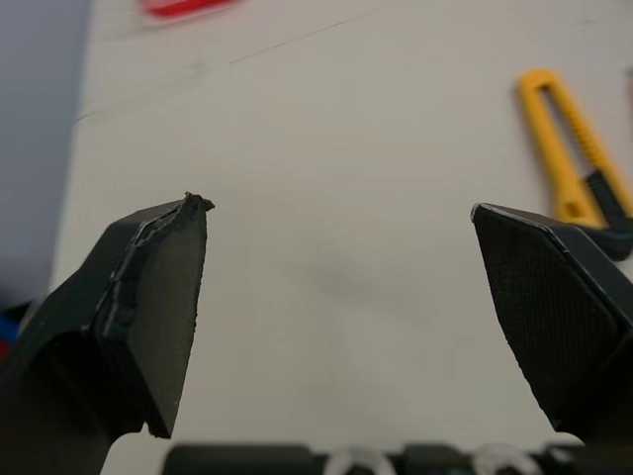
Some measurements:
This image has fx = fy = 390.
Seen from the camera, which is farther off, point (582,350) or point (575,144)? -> Point (575,144)
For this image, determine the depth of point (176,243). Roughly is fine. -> Roughly 3 in
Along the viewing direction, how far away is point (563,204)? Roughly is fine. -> Roughly 8 in
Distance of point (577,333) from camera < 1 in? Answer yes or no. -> No
